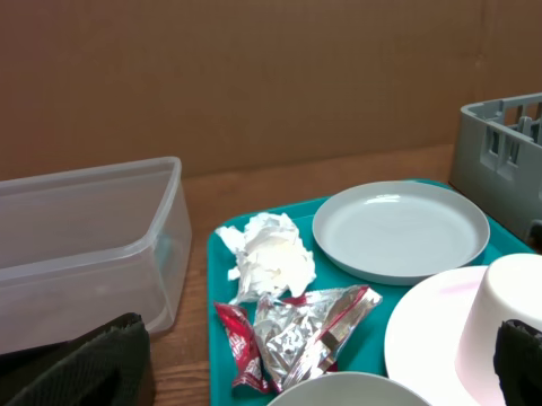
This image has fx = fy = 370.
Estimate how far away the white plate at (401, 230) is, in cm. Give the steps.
Physical span ~ 18.4 cm
Opposite edges: (314, 233), (489, 233)
Span in the image = 489 - 314 = 175 px
Depth = focal length * physical span / span in the image = 370 * 18.4 / 175 = 38.9 cm
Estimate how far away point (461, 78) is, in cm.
59.4
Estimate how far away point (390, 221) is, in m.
0.44
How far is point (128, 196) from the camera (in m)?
0.41
